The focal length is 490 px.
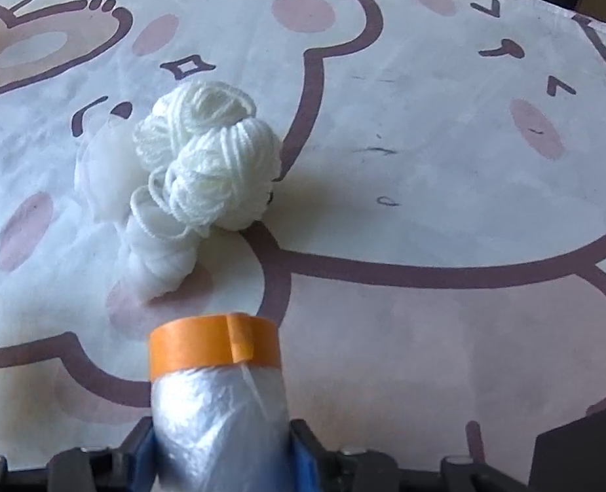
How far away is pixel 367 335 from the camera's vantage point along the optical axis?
0.207 meters

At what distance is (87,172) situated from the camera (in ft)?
0.661

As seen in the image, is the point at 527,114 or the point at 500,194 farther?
the point at 527,114

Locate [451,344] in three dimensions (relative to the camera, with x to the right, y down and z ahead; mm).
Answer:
(66, 41, 204)

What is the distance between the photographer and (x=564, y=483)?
0.144m

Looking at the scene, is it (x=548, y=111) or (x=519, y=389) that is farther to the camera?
(x=548, y=111)

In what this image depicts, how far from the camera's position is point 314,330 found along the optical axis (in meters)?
0.208

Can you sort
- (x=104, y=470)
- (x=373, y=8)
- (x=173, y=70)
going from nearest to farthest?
(x=104, y=470) < (x=173, y=70) < (x=373, y=8)

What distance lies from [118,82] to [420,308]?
0.234 m

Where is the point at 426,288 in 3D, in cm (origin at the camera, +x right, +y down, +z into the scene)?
(5.7, 1.8, 21.8)

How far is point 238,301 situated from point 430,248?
94 millimetres

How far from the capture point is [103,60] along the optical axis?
309mm

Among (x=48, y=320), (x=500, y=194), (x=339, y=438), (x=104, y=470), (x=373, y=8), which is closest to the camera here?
(x=104, y=470)

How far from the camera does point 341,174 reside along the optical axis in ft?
0.822

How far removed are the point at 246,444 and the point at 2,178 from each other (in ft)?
0.805

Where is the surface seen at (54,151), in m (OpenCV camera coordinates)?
(-0.148, -0.062, 0.266)

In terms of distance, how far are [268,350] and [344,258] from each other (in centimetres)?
10.8

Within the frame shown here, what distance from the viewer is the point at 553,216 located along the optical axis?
0.785 ft

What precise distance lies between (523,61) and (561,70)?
31mm

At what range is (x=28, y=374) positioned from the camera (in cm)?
19.7

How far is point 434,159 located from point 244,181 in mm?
116

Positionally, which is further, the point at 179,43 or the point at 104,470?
the point at 179,43

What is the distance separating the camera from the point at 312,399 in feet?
0.633
